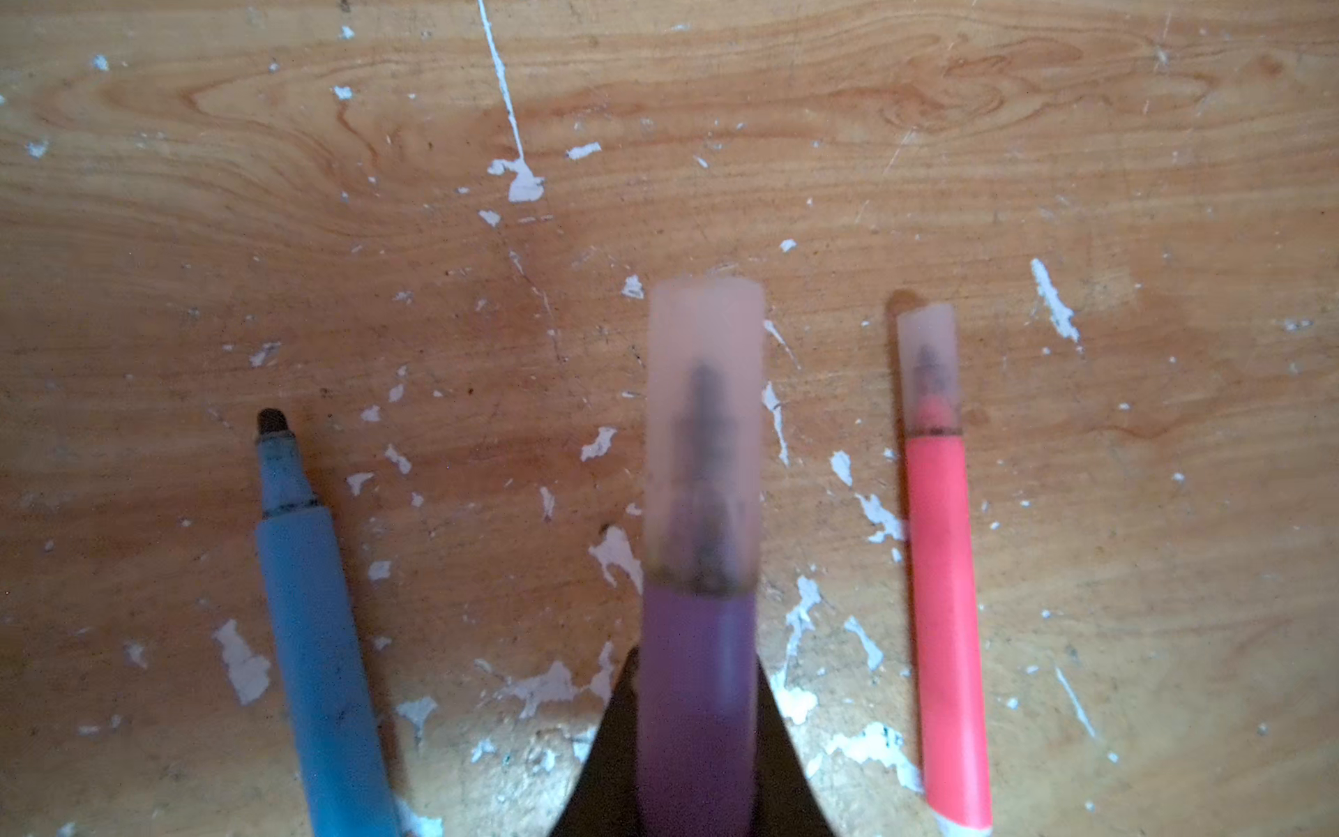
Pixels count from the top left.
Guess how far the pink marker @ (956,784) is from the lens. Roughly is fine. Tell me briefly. That's 5 inches.
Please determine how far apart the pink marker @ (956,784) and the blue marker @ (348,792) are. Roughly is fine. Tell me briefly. Approximately 6 inches.
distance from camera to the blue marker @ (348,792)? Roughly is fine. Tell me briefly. 4 inches from the camera.
